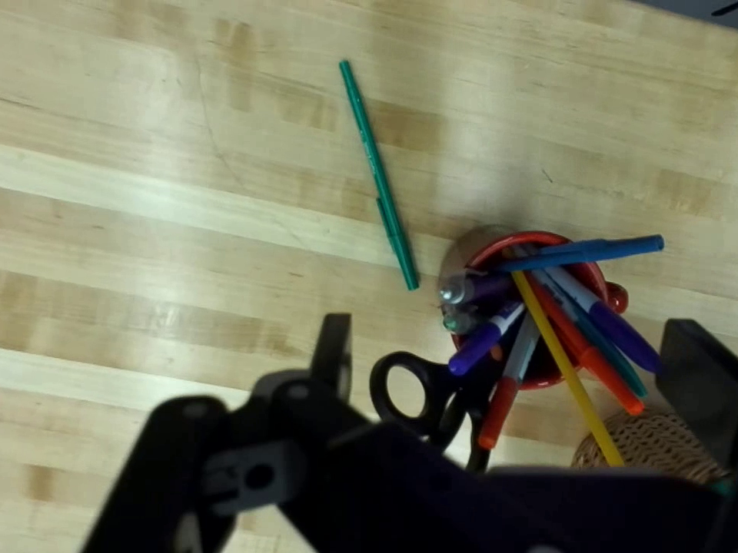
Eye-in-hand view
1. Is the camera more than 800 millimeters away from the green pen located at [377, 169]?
No
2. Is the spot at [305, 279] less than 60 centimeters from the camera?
Yes
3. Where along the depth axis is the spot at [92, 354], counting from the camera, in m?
0.390 meters
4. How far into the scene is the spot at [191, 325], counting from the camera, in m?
0.388 meters
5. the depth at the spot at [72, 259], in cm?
37.7 centimeters
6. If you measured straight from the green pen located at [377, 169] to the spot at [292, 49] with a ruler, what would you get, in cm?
9.1 centimeters
